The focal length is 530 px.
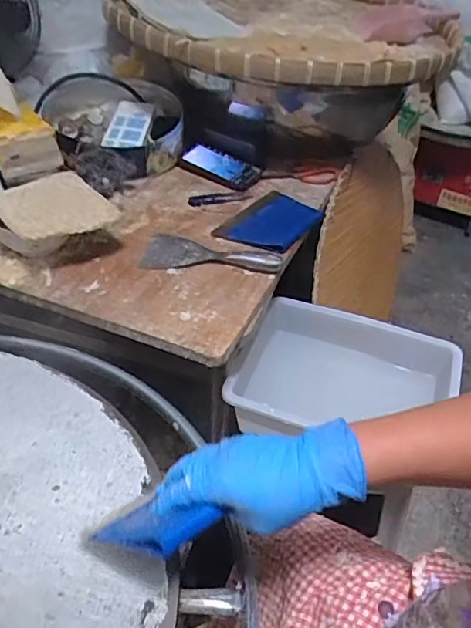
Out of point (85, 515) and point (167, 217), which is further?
point (167, 217)

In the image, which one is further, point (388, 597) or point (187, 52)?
point (187, 52)

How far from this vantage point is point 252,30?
49.01 inches

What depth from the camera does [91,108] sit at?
1213mm

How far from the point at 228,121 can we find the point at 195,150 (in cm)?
10.5

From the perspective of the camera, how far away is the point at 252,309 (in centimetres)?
76.4

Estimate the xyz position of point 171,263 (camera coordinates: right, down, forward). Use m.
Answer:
(-0.098, -0.076, 0.837)

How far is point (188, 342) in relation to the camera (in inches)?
27.81

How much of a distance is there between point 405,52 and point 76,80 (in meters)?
0.71

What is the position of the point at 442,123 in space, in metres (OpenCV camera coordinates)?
(0.691, -0.630, 1.794)

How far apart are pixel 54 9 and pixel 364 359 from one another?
100.3 centimetres

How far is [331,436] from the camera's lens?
0.39 meters

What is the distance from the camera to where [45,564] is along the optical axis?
453mm

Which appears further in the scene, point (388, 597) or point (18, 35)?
point (18, 35)

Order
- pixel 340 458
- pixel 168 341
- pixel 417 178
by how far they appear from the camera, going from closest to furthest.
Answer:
pixel 340 458
pixel 168 341
pixel 417 178

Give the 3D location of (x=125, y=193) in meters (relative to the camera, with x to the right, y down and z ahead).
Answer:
(-0.203, -0.220, 1.017)

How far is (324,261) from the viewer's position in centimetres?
107.5

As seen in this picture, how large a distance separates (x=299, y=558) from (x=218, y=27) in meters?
1.16

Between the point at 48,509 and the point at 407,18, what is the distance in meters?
1.16

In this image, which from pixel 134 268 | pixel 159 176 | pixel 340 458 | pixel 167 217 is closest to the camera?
pixel 340 458

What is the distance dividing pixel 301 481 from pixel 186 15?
1.19 m

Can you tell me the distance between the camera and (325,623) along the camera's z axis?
48.8 centimetres

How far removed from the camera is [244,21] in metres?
1.28
